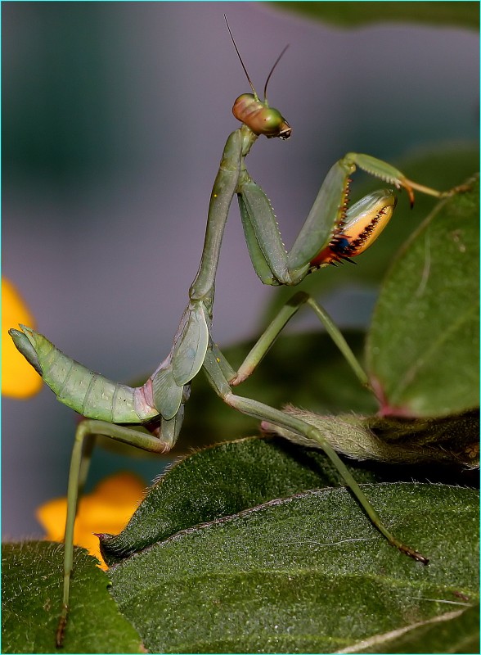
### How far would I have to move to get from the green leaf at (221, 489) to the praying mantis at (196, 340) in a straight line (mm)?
Approx. 29 millimeters

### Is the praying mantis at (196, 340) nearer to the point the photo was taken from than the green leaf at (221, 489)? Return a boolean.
False

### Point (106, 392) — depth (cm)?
Approx. 13.6 centimeters

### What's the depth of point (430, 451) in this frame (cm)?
Approx. 10.4 centimeters

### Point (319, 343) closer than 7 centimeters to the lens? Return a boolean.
False

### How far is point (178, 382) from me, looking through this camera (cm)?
Approx. 13.5 centimeters

